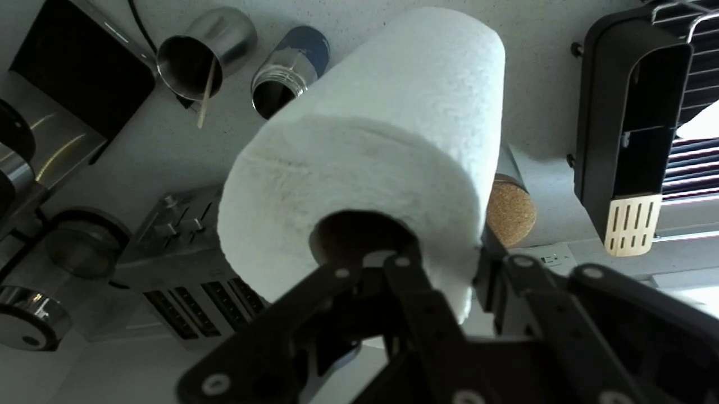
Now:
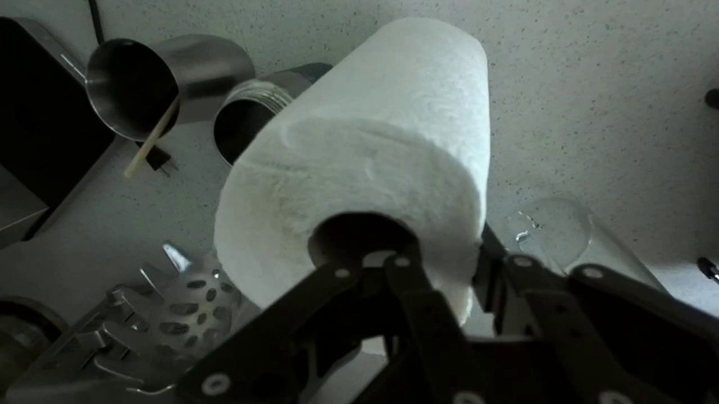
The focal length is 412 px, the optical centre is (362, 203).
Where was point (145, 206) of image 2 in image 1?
[178, 134]
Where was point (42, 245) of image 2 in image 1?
[98, 167]
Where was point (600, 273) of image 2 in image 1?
on the gripper
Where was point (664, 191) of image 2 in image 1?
[545, 111]
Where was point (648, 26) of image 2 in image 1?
out of view
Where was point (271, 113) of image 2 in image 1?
[284, 84]
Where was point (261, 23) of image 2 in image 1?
out of view
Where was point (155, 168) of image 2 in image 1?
[186, 107]
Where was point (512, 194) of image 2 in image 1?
hidden
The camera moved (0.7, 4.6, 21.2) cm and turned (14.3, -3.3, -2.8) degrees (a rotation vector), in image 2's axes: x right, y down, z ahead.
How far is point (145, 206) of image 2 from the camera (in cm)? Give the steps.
In image 1: (178, 134)
Lens distortion: small
With the camera's turn undone = (178, 134) rotated by (-14.3, 3.3, 2.8) degrees = (209, 230)
Parallax in x = 209 - 145 = 64 px
Pixels from centre = 209 - 362 = -153 px
Depth = (focal length * move right - pixels from centre * move ahead) / parallax = (412 * 0.7 - (-153) * 21.2) / 64 = (288.4 - (-3243.6)) / 64 = 3532 / 64 = 55.2 cm
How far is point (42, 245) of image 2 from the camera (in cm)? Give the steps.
In image 1: (98, 167)
Lens distortion: small
With the camera's turn undone = (98, 167) rotated by (-14.3, 3.3, 2.8) degrees = (129, 258)
Parallax in x = 129 - 42 = 87 px
Pixels from centre = 129 - 362 = -233 px
Depth = (focal length * move right - pixels from centre * move ahead) / parallax = (412 * 0.7 - (-233) * 21.2) / 87 = (288.4 - (-4939.6)) / 87 = 5228 / 87 = 60.1 cm
